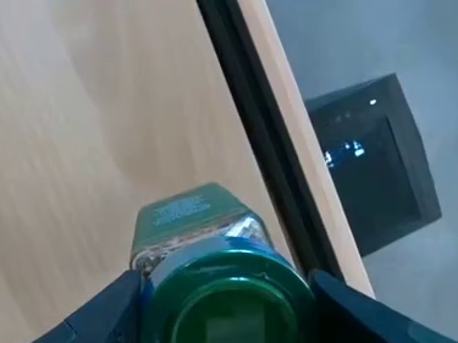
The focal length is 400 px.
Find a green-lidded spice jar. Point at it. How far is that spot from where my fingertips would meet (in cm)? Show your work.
Where the fingertips would meet: at (226, 288), depth ≈ 10.9 cm
Green-lidded spice jar: at (227, 324), depth ≈ 8.9 cm
Ahead = object depth - fingertip depth = 8.9 - 10.9 = -2.0 cm
Right of the fingertips ≈ -0.2 cm
Down from the fingertips ≈ 0.5 cm
Total distance = √(ahead² + right² + down²) = √((-2.0)² + (-0.2)² + 0.5²) = 2.1 cm
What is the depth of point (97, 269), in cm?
22.3
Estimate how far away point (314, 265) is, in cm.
25.3
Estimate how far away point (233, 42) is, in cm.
22.3
